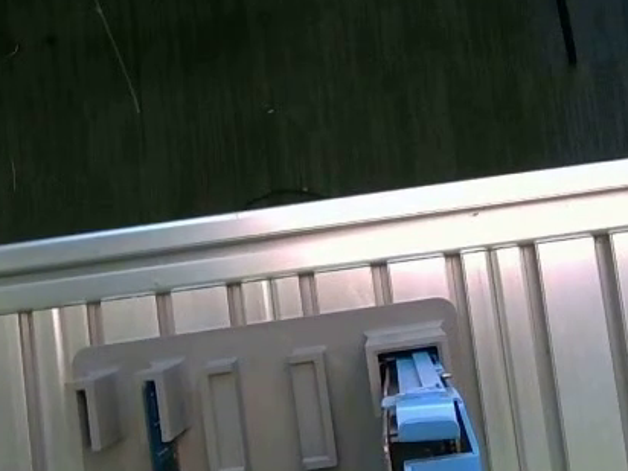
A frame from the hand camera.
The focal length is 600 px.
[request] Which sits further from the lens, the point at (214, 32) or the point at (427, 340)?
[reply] The point at (214, 32) is the farther one.
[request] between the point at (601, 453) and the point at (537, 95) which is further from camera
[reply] The point at (537, 95) is farther.
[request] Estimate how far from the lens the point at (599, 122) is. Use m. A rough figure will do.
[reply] It's about 1.03 m away.
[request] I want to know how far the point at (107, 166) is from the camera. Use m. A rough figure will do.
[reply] Approximately 1.17 m.
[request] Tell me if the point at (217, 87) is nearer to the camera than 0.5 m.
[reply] no
